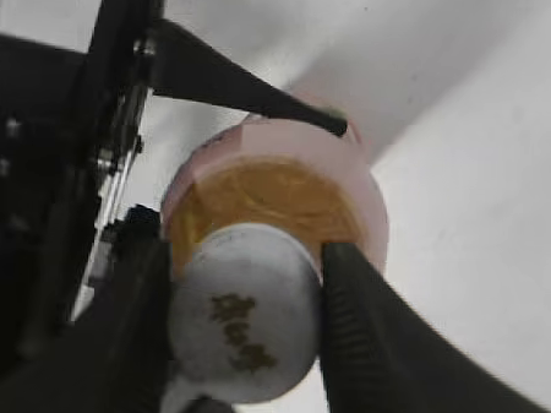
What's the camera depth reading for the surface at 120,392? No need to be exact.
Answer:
76 millimetres
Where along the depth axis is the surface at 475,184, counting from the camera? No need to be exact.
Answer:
307 millimetres
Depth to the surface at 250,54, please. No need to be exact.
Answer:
309 millimetres
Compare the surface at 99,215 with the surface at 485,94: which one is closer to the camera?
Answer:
the surface at 99,215
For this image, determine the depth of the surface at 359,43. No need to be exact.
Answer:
300 millimetres
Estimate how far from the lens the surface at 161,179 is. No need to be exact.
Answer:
332 millimetres
